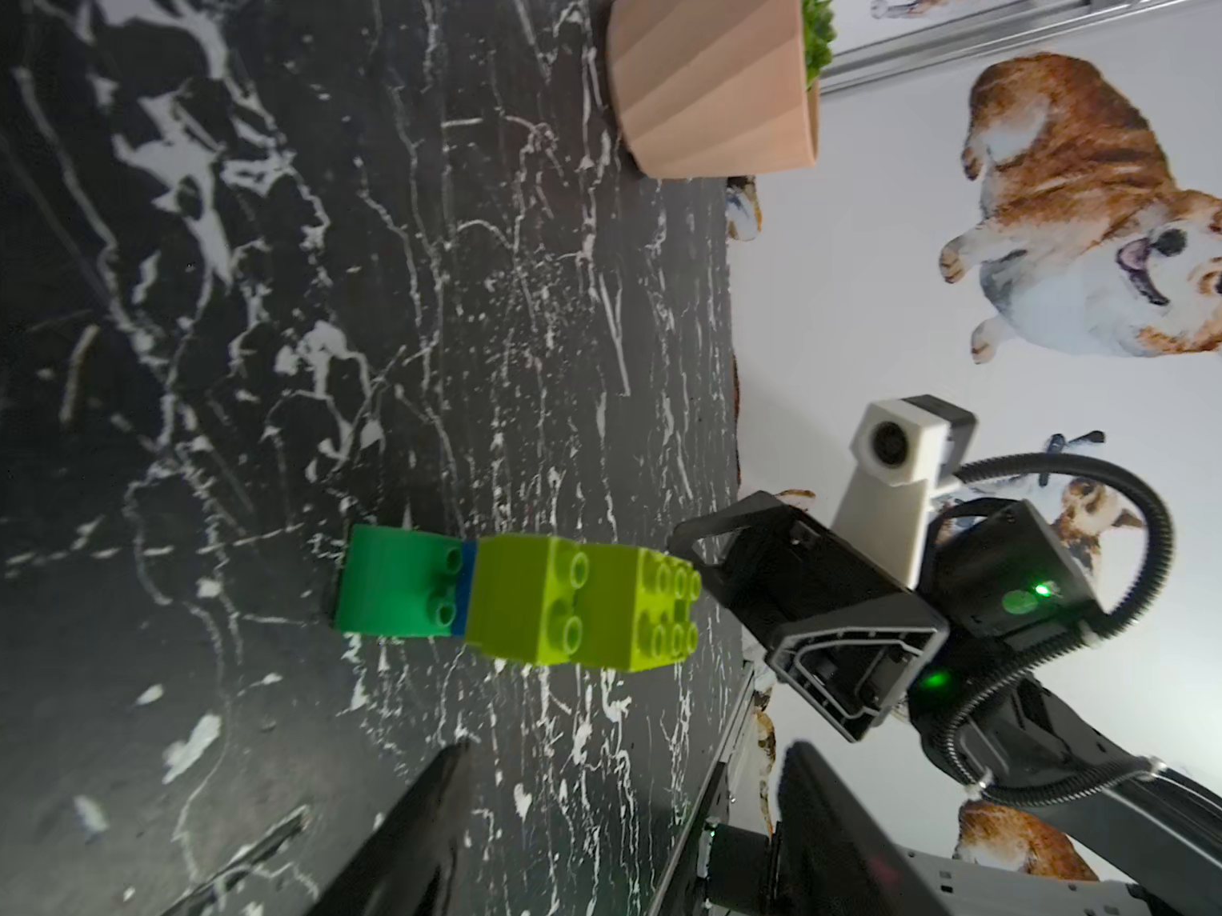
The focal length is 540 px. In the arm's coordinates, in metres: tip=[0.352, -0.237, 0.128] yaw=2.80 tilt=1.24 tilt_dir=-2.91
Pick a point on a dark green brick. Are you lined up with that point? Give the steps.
Dark green brick: pixel (394, 586)
Where the gripper would land, going straight down: (224, 693)
Gap right in the image ≈ 0.039 m
Gap up in the image ≈ 0.022 m
Image right, in the arm's axes = (cos(yaw), sin(yaw)) = (cos(2.80), sin(2.80)) = (-0.942, 0.335)
Image up, in the arm's axes = (-sin(yaw), cos(yaw)) = (-0.335, -0.942)
Move = gap right * image right + gap up * image up = 0.039 * (-0.942, 0.335) + 0.022 * (-0.335, -0.942) = (-0.044, -0.008) m
New position = tip + move = (0.352, -0.237) + (-0.044, -0.008) = (0.308, -0.245) m
Length of the move = sqrt((-0.044)^2 + (-0.008)^2) = 0.045 m
Lined up (within 0.02 m)? 0.045 >= 0.02, so no
